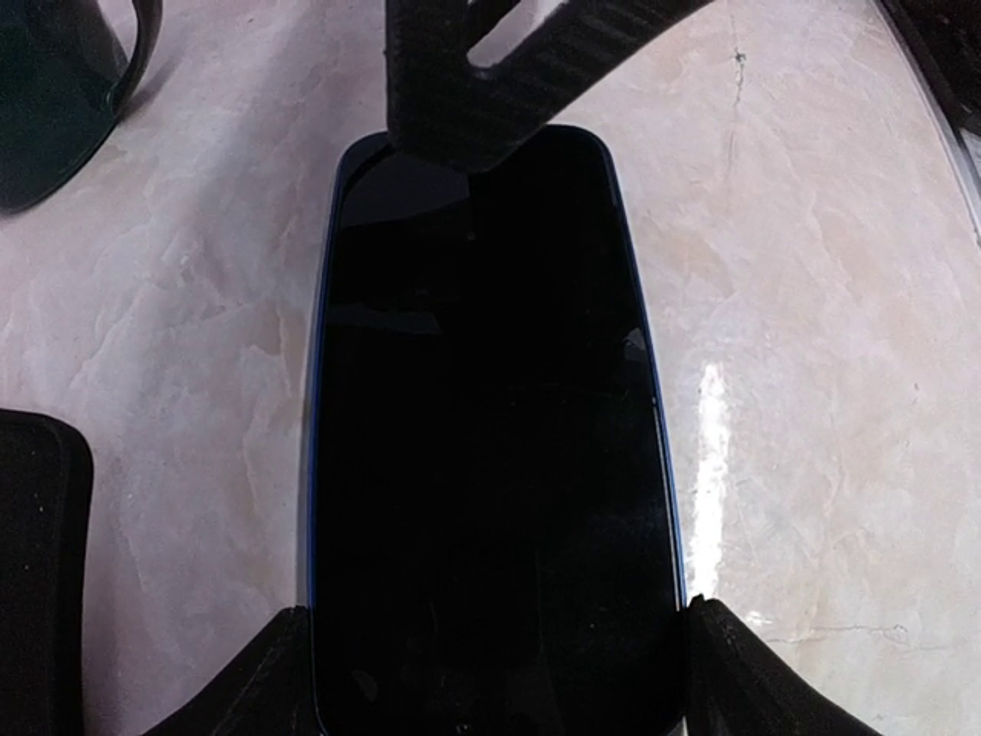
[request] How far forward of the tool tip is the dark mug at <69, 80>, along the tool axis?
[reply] 8.3 centimetres.
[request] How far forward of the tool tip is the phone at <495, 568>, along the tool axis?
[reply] 0.9 centimetres.
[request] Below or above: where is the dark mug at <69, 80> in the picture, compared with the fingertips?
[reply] Above.
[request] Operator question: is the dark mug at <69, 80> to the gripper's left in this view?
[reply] Yep.
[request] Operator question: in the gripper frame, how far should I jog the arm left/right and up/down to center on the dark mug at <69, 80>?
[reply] Left: 13.4 centimetres / up: 11.8 centimetres.
